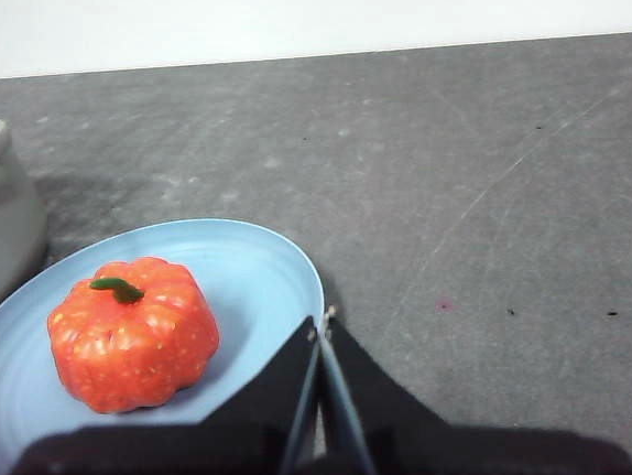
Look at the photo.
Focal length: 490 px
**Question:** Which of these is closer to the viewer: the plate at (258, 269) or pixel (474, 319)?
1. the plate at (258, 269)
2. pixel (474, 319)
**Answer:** 2.

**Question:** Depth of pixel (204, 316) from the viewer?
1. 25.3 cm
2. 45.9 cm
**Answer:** 1.

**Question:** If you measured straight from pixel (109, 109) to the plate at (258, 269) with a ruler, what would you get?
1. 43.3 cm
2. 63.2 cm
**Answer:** 1.

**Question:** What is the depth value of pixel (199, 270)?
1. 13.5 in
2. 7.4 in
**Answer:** 1.

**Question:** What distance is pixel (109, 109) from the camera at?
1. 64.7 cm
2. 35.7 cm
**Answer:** 1.

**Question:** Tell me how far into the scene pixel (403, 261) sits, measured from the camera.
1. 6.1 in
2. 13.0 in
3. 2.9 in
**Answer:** 2.

